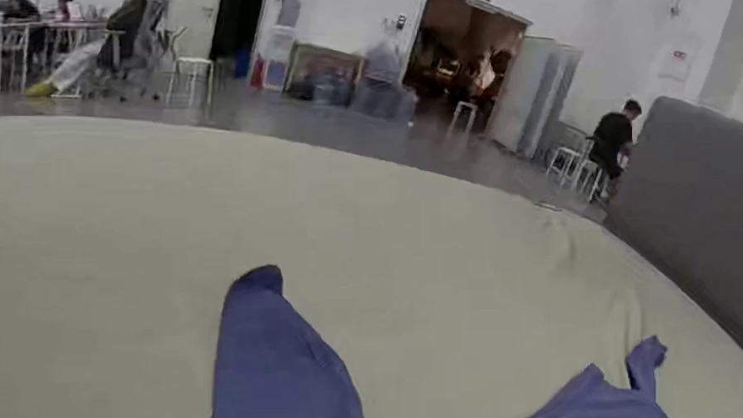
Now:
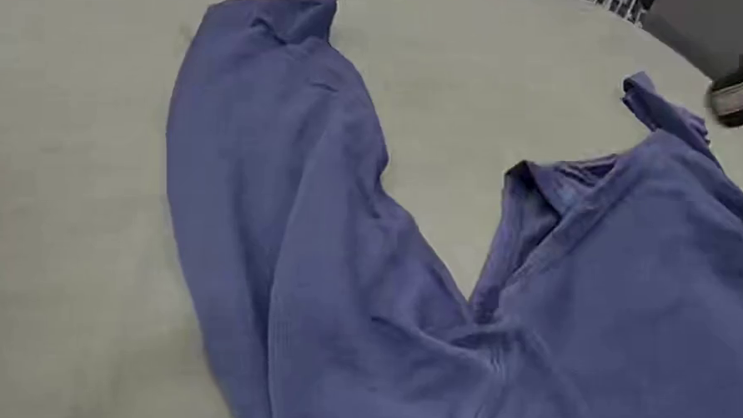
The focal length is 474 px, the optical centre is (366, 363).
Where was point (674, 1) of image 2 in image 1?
[628, 199]
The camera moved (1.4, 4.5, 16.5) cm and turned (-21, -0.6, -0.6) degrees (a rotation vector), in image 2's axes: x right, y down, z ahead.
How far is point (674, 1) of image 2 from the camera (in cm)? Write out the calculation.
In image 1: (628, 199)
Lens distortion: too large to triangulate
Estimated depth ≈ 87.5 cm
